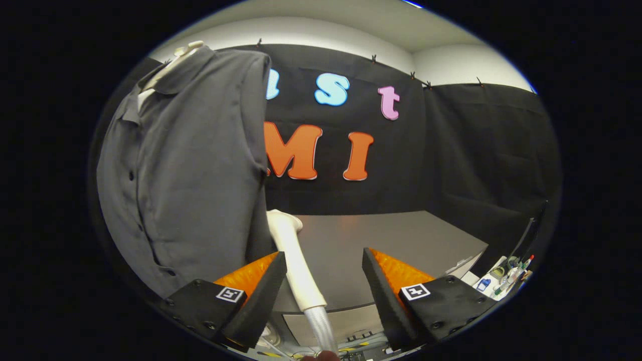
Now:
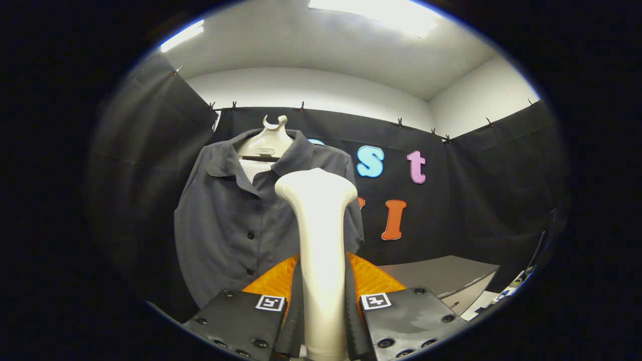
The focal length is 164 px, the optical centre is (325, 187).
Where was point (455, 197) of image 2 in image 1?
[432, 144]
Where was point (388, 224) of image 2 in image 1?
[351, 161]
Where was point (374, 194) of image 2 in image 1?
[335, 124]
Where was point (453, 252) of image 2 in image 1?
[426, 208]
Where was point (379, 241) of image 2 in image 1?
[341, 181]
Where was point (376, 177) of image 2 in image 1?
[338, 106]
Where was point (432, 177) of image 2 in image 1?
[406, 117]
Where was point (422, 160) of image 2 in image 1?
[396, 97]
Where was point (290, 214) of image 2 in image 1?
[161, 136]
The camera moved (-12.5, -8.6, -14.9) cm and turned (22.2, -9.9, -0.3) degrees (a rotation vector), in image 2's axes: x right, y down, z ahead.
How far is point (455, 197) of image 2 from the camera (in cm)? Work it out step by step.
Match in image 1: (432, 144)
Lens distortion: too large to triangulate
Depth ~ 108.9 cm
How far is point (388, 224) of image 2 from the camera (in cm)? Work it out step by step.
Match in image 1: (351, 161)
Lens distortion: too large to triangulate
Depth ~ 102.1 cm
